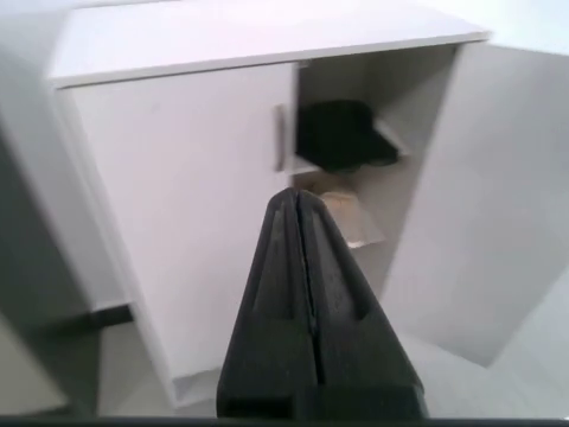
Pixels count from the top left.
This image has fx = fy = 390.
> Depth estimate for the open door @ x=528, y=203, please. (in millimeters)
577mm
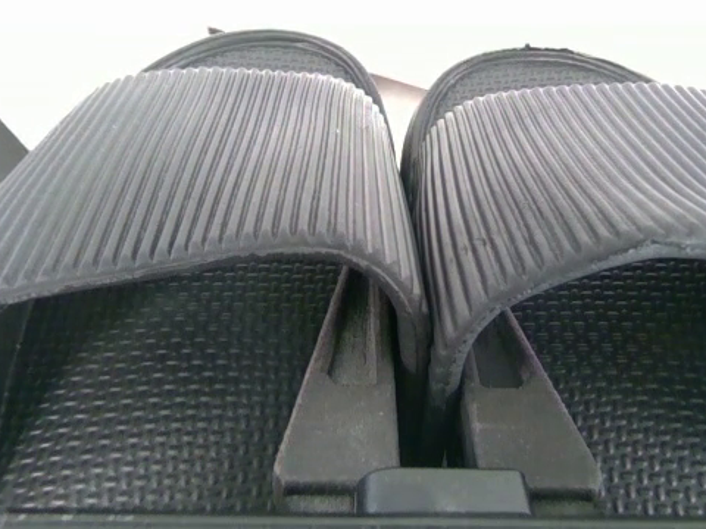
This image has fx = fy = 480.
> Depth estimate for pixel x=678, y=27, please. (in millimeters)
383mm
